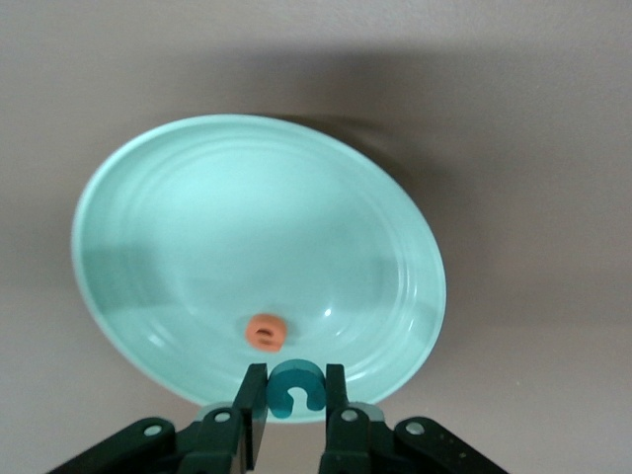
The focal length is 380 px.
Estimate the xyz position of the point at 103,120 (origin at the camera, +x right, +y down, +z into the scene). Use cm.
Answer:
(-10.9, -6.1, 19.1)

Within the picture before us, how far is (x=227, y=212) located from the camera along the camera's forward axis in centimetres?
20.5

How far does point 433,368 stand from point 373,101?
0.175 m

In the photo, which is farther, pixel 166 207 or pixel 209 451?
pixel 166 207

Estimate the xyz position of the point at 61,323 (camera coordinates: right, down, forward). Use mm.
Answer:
(-182, 58, 269)

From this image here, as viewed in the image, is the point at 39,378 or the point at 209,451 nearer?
the point at 209,451

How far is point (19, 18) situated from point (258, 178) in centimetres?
12.6

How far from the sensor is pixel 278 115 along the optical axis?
0.180 meters

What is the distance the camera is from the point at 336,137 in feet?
0.599

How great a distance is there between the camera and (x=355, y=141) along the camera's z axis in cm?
18.3

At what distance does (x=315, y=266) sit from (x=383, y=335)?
0.192ft

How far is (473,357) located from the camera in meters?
0.243

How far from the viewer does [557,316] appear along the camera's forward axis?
22.0cm

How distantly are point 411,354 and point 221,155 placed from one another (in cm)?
14.7

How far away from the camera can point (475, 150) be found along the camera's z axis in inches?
7.02

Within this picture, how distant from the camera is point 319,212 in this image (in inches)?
7.80

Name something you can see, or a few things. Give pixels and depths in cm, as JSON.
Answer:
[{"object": "green plate", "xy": [177, 197], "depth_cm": 20.2}]

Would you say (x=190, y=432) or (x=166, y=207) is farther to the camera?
(x=166, y=207)
